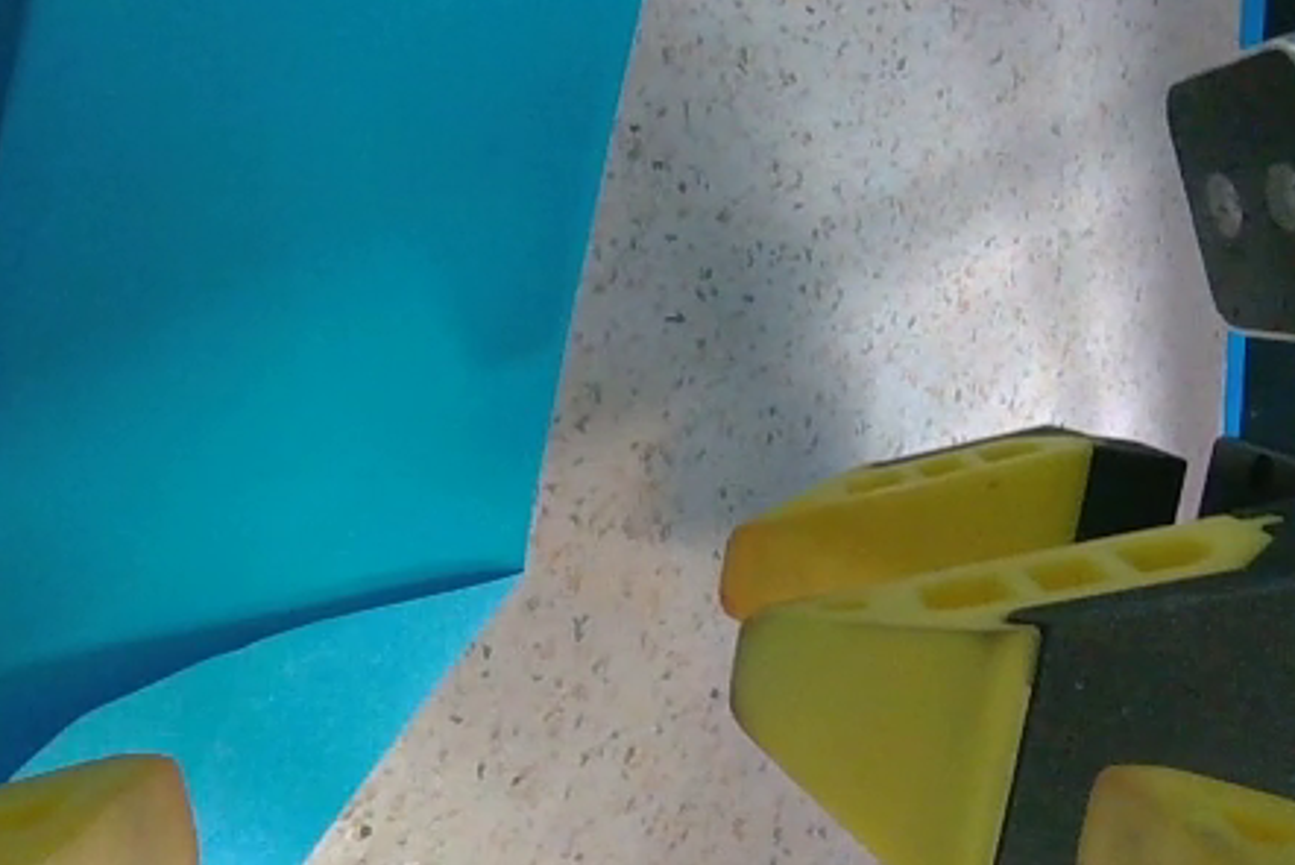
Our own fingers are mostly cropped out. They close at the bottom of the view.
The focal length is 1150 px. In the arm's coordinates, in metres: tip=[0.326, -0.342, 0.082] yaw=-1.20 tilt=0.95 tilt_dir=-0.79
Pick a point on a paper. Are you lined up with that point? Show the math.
Paper: pixel (262, 189)
Where the gripper would land, going straight down: (205, 650)
Offset right in the image ~ 0.007 m
Offset up in the image ~ 0.053 m
Image right, in the arm's axes = (cos(yaw), sin(yaw)) = (cos(-1.20), sin(-1.20)) = (0.362, -0.932)
Image up, in the arm's axes = (-sin(yaw), cos(yaw)) = (0.932, 0.362)
Move = offset right * image right + offset up * image up = 0.007 * (0.362, -0.932) + 0.053 * (0.932, 0.362) = (0.052, 0.013) m
Goal = tip + move = (0.326, -0.342) + (0.052, 0.013) = (0.378, -0.329) m
Distance to move = sqrt(0.052**2 + 0.013**2) = 0.054 m
Lined up (within 0.02 m)? 0.054 >= 0.02, so no
